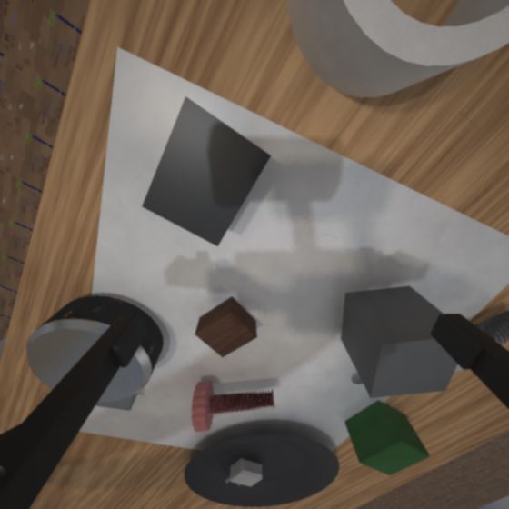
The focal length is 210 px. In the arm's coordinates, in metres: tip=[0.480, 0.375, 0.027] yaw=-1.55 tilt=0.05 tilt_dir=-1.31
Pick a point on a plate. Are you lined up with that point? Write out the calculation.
Plate: pixel (278, 465)
Going straight down, the gripper lands at: (267, 242)
Gap right in the image ≈ 0.016 m
Gap up in the image ≈ -0.324 m
Image right, in the arm's axes = (cos(yaw), sin(yaw)) = (cos(-1.55), sin(-1.55)) = (0.021, -1.000)
Image up, in the arm's axes = (-sin(yaw), cos(yaw)) = (1.000, 0.021)
Move = gap right × image right + gap up × image up = 0.016 × (0.021, -1.000) + (-0.324) × (1.000, 0.021) = (-0.324, -0.023) m
Goal = tip + move = (0.480, 0.375) + (-0.324, -0.023) = (0.156, 0.352) m
Distance to move = √((-0.324)² + (-0.023)²) = 0.325 m
Lined up (within 0.02 m)? 0.325 ≥ 0.02, so no
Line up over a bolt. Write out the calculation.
Bolt: pixel (223, 404)
Going straight down, the gripper lands at: (267, 242)
Gap right in the image ≈ -0.042 m
Gap up in the image ≈ -0.149 m
Image right, in the arm's axes = (cos(yaw), sin(yaw)) = (cos(-1.55), sin(-1.55)) = (0.021, -1.000)
Image up, in the arm's axes = (-sin(yaw), cos(yaw)) = (1.000, 0.021)
Move = gap right × image right + gap up × image up = -0.042 × (0.021, -1.000) + (-0.149) × (1.000, 0.021) = (-0.150, 0.039) m
Goal = tip + move = (0.480, 0.375) + (-0.150, 0.039) = (0.330, 0.414) m
Distance to move = √((-0.150)² + 0.039²) = 0.155 m
Lined up before the move (within 0.02 m)? 0.155 ≥ 0.02, so no
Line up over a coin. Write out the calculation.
Coin: pixel (356, 379)
Going straight down, the gripper lands at: (267, 242)
Gap right in the image ≈ 0.093 m
Gap up in the image ≈ -0.154 m
Image right, in the arm's axes = (cos(yaw), sin(yaw)) = (cos(-1.55), sin(-1.55)) = (0.021, -1.000)
Image up, in the arm's axes = (-sin(yaw), cos(yaw)) = (1.000, 0.021)
Move = gap right × image right + gap up × image up = 0.093 × (0.021, -1.000) + (-0.154) × (1.000, 0.021) = (-0.152, -0.096) m
Goal = tip + move = (0.480, 0.375) + (-0.152, -0.096) = (0.328, 0.279) m
Distance to move = √((-0.152)² + (-0.096)²) = 0.180 m
Lined up before the move (within 0.02 m)? 0.180 ≥ 0.02, so no
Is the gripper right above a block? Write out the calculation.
Block: pixel (204, 174)
Going straight down, the gripper lands at: (267, 242)
Gap right in the image ≈ -0.033 m
Gap up in the image ≈ 0.050 m
Image right, in the arm's axes = (cos(yaw), sin(yaw)) = (cos(-1.55), sin(-1.55)) = (0.021, -1.000)
Image up, in the arm's axes = (-sin(yaw), cos(yaw)) = (1.000, 0.021)
Move = gap right × image right + gap up × image up = -0.033 × (0.021, -1.000) + 0.050 × (1.000, 0.021) = (0.049, 0.034) m
Goal = tip + move = (0.480, 0.375) + (0.049, 0.034) = (0.529, 0.409) m
Distance to move = √(0.049² + 0.034²) = 0.060 m
Lined up (within 0.02 m)? 0.060 ≥ 0.02, so no
